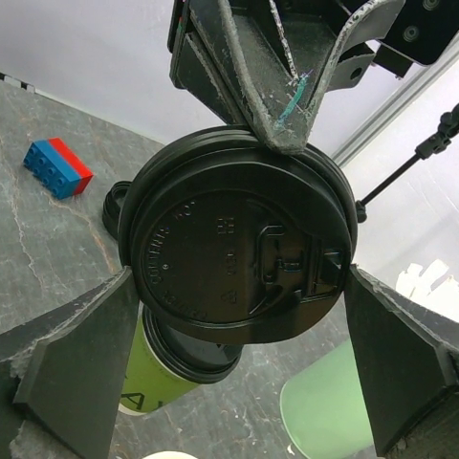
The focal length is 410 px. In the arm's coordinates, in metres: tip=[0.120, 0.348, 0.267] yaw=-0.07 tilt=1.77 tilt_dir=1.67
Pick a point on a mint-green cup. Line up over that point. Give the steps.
Mint-green cup: pixel (324, 416)
Where the gripper would land: (241, 277)
Offset right in the picture ≈ 0.265 m
Offset up in the picture ≈ 0.130 m, ignoring height (the point only appears below the landing spot because of the viewpoint)
Picture right, in the arm's axes = (cos(yaw), sin(yaw)) = (cos(-0.07), sin(-0.07)) = (0.998, -0.070)
Picture up, in the arm's axes = (-sin(yaw), cos(yaw)) = (0.070, 0.998)
Move = offset right × picture right + offset up × picture up = 0.265 × (0.998, -0.070) + 0.130 × (0.070, 0.998) = (0.274, 0.111) m
New position = tip + move = (0.120, 0.348) + (0.274, 0.111) = (0.394, 0.459) m
Distance to move = √(0.274² + 0.111²) = 0.296 m
Lined up already (within 0.02 m)? 0.296 ≥ 0.02, so no
